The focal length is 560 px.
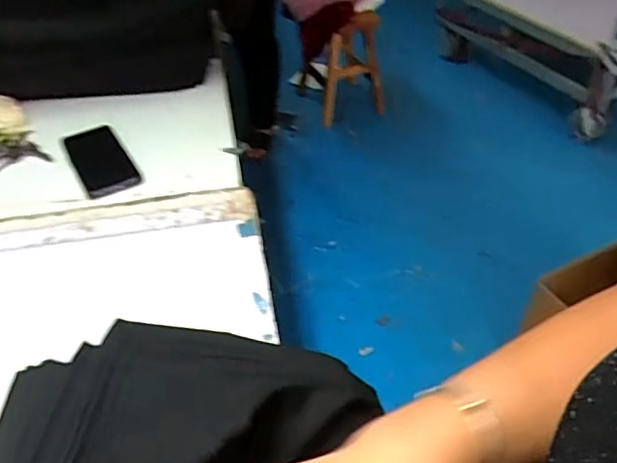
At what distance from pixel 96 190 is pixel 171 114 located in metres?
0.22

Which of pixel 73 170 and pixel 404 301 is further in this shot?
pixel 404 301

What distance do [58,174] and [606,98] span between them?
2246mm

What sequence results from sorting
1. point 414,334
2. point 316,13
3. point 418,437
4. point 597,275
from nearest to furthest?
point 418,437 → point 597,275 → point 414,334 → point 316,13

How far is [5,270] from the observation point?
66.2 cm

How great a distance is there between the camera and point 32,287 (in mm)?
649

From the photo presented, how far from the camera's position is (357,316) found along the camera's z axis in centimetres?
175.5

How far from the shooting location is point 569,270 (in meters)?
1.37

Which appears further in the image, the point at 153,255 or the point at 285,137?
the point at 285,137

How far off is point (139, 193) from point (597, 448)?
0.67 meters

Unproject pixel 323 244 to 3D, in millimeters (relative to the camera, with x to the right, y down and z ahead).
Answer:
(54, 48, 2045)

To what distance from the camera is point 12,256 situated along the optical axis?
677 mm

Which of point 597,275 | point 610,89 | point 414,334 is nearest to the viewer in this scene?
point 597,275

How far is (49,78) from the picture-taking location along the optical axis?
3.185 feet

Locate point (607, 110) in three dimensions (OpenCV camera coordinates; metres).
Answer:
(1.269, -0.512, 2.384)

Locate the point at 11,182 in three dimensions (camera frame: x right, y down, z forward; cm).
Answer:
(-41.5, -6.8, 78.6)

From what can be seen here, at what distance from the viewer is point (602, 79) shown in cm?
228.1

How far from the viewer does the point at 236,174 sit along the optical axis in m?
0.79

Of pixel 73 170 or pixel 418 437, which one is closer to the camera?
pixel 418 437

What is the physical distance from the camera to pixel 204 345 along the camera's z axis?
503mm

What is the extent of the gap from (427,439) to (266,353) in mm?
226

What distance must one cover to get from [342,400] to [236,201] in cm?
35.9

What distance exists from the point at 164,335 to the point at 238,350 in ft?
0.24
